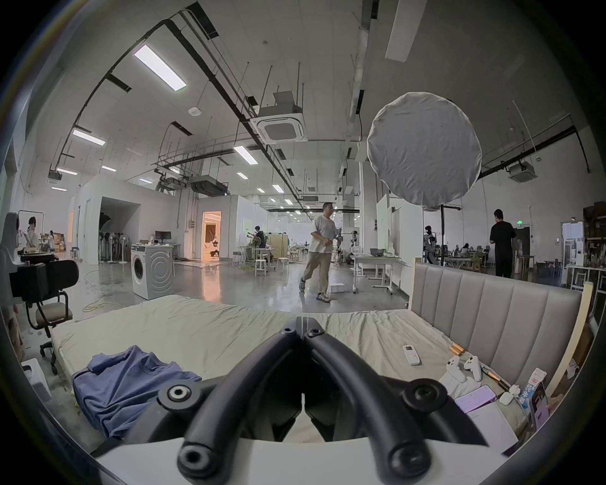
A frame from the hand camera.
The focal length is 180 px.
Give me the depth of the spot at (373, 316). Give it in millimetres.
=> Approx. 1060 mm
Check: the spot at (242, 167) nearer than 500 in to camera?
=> Yes
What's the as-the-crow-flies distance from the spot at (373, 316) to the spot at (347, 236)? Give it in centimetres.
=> Approx. 696.8 cm
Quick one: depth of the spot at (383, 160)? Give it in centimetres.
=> Approx. 114.9 cm
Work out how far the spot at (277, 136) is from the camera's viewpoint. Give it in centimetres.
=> Approx. 347.2 cm
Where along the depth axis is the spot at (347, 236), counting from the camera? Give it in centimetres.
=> Approx. 781.8 cm
